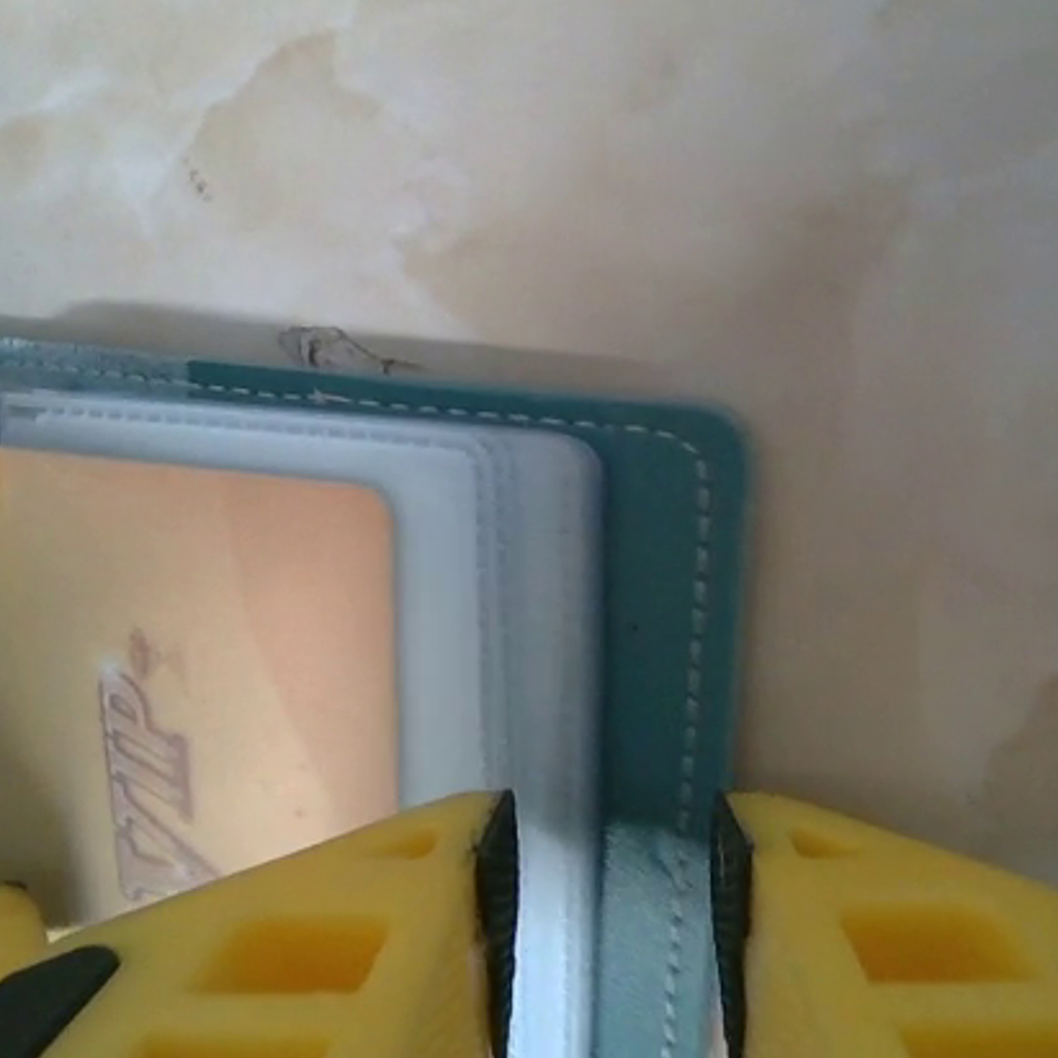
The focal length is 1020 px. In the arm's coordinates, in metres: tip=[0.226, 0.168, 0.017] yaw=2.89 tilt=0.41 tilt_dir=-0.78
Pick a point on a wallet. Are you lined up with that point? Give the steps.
Wallet: pixel (567, 660)
Spot straight below the gripper: (632, 816)
Offset right in the image: about -0.005 m
Offset up in the image: about 0.017 m
Image right, in the arm's axes = (cos(yaw), sin(yaw)) = (cos(2.89), sin(2.89)) = (-0.969, 0.249)
Image up, in the arm's axes = (-sin(yaw), cos(yaw)) = (-0.249, -0.969)
Move = offset right * image right + offset up * image up = -0.005 * (-0.969, 0.249) + 0.017 * (-0.249, -0.969) = (0.001, -0.018) m
New position = tip + move = (0.226, 0.168) + (0.001, -0.018) = (0.227, 0.150) m
Distance to move = sqrt(0.001^2 + (-0.018)^2) = 0.018 m
Lined up (within 0.02 m)? 0.018 < 0.02, so yes
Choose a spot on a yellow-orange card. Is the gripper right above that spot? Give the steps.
Yellow-orange card: pixel (155, 642)
Spot straight below the gripper: (632, 816)
Offset right in the image: about -0.048 m
Offset up in the image: about 0.014 m
Image right, in the arm's axes = (cos(yaw), sin(yaw)) = (cos(2.89), sin(2.89)) = (-0.969, 0.249)
Image up, in the arm's axes = (-sin(yaw), cos(yaw)) = (-0.249, -0.969)
Move = offset right * image right + offset up * image up = -0.048 * (-0.969, 0.249) + 0.014 * (-0.249, -0.969) = (0.043, -0.026) m
New position = tip + move = (0.226, 0.168) + (0.043, -0.026) = (0.269, 0.142) m
Distance to move = sqrt(0.043^2 + (-0.026)^2) = 0.050 m
Lined up (within 0.02 m)? 0.050 >= 0.02, so no
